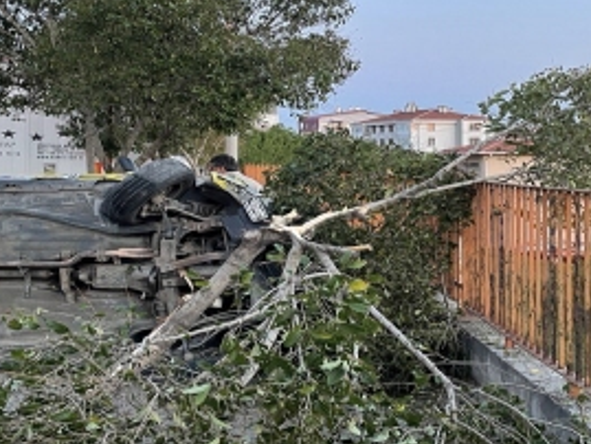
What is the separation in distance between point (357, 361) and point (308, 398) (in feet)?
1.26

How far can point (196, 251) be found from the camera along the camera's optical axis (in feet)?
24.4

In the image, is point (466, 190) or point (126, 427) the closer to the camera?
point (126, 427)

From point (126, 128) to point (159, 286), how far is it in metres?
15.5

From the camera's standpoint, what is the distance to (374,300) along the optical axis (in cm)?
462

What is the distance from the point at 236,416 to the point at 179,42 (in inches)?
641

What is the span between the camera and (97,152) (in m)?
23.3

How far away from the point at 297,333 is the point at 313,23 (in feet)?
72.3

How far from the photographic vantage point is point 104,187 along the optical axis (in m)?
7.87

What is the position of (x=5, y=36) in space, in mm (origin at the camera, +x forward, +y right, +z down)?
(25136, -6404, -4117)

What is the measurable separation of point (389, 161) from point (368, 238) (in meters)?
0.61

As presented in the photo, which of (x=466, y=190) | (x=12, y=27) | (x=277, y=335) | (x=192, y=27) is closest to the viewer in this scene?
(x=277, y=335)

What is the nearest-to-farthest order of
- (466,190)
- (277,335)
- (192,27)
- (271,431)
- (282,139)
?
(271,431)
(277,335)
(466,190)
(192,27)
(282,139)

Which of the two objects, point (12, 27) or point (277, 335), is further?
point (12, 27)

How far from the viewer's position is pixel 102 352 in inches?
189

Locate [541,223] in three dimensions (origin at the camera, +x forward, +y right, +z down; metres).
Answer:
(5.47, 1.22, 0.01)

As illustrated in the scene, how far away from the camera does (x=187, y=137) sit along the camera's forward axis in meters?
23.0

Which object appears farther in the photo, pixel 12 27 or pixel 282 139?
pixel 282 139

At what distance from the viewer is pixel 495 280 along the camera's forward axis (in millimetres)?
6477

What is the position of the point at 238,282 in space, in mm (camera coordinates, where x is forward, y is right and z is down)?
(5290, -267, 284)

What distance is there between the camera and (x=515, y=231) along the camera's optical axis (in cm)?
597

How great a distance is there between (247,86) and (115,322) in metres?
13.7

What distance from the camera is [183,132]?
868 inches
